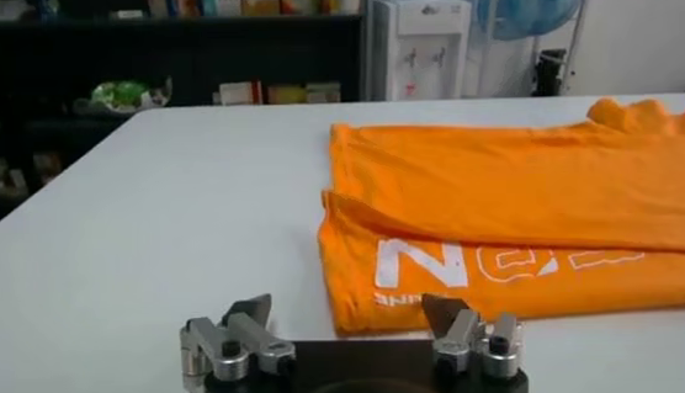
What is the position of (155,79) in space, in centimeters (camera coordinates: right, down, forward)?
(-82.9, -51.8, 178.1)

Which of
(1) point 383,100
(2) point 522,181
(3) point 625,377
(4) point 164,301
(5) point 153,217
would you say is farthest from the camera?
(1) point 383,100

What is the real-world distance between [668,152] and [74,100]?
196.0cm

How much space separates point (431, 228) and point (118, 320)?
0.219 meters

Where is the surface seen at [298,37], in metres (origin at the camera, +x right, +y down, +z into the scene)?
(-0.188, -0.678, 1.740)

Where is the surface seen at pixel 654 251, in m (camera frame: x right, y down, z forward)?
(0.217, 0.039, 0.282)

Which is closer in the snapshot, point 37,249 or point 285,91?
point 37,249

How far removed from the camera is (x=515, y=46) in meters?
1.878

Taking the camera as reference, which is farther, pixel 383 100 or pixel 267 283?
pixel 383 100

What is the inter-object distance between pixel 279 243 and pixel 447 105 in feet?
1.326

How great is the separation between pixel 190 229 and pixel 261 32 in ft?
5.222

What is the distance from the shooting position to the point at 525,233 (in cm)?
30.3

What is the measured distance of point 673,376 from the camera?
0.646ft

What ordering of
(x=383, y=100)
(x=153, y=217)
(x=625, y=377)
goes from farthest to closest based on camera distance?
(x=383, y=100) > (x=153, y=217) > (x=625, y=377)

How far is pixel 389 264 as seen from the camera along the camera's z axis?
276 mm

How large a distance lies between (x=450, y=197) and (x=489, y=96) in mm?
1791

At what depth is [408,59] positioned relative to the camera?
1.500m

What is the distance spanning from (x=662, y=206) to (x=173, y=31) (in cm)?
181.6

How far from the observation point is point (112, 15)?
1.563 meters

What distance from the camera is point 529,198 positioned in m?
0.352

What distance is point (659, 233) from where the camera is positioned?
0.299m

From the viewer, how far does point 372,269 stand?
27.0 centimetres

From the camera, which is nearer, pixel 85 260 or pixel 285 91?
pixel 85 260
